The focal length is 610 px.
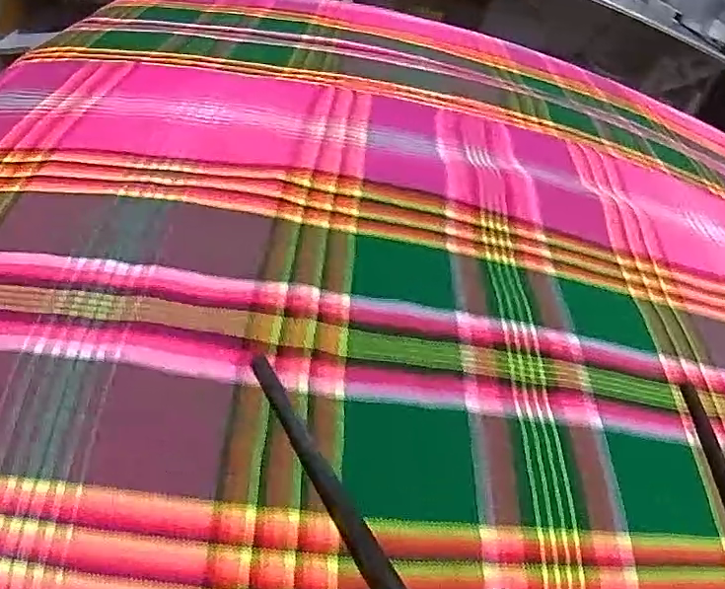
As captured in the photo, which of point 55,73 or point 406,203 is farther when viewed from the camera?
point 55,73

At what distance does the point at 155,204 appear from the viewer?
20.8 cm

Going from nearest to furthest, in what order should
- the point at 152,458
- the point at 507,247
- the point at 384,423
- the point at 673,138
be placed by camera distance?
the point at 152,458, the point at 384,423, the point at 507,247, the point at 673,138

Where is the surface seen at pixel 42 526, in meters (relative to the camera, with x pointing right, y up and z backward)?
(-0.073, -0.046, -0.115)

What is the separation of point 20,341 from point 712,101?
69.08 inches

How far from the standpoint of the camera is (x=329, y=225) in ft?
0.710

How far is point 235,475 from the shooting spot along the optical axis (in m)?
0.135

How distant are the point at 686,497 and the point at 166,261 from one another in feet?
0.579

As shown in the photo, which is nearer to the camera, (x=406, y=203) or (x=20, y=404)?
(x=20, y=404)

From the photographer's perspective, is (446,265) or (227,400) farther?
(446,265)

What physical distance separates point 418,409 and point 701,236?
8.88 inches

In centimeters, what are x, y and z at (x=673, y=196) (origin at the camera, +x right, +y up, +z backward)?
(17.9, 6.7, -32.5)

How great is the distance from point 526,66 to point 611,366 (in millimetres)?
348

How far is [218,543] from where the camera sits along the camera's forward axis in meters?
0.122

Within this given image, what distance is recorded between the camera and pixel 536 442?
161mm

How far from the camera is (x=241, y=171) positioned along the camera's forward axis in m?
0.233

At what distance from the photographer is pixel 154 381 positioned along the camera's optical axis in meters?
0.151

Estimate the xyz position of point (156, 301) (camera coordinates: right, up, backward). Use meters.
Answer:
(-0.060, 0.000, -0.172)

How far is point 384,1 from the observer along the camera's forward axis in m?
1.347

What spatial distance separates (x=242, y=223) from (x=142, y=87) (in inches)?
5.19

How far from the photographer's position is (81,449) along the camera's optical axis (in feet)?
0.432

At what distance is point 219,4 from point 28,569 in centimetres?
43.4

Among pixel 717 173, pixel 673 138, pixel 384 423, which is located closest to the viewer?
pixel 384 423
